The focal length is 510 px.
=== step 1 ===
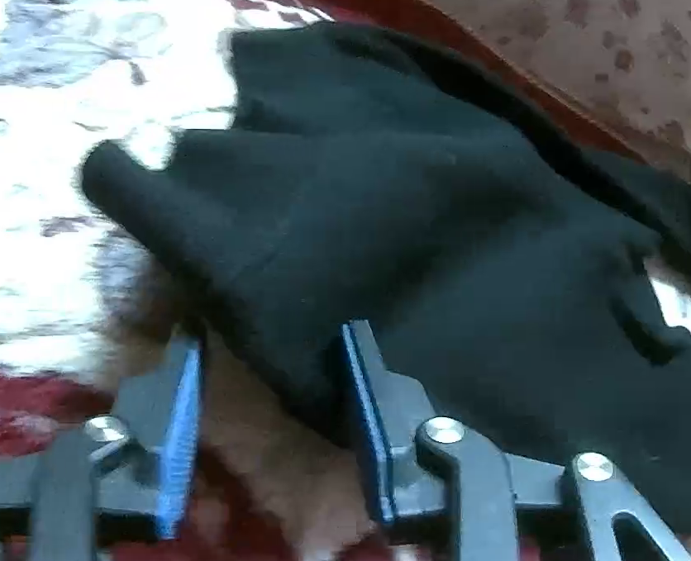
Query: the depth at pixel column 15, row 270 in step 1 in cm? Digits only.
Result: 15.6
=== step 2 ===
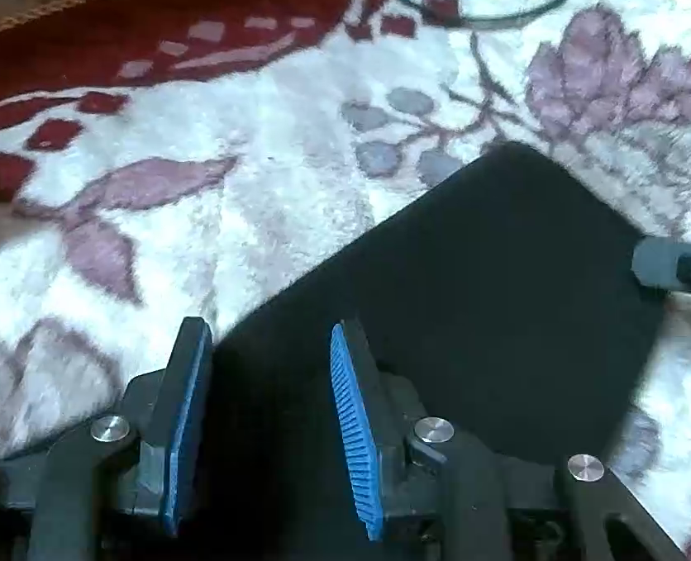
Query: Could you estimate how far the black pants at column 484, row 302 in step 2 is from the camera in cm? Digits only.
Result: 15.5
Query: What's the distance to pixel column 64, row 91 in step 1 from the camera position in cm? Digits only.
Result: 20.9
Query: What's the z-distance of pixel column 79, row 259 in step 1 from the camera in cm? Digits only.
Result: 17.0
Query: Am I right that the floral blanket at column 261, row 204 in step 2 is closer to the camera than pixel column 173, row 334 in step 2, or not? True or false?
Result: False
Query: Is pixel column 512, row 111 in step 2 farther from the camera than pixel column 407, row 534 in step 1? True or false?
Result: True
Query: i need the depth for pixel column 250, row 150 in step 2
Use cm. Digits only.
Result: 18.8
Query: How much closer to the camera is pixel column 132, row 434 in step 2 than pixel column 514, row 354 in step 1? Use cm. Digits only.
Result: 11.1
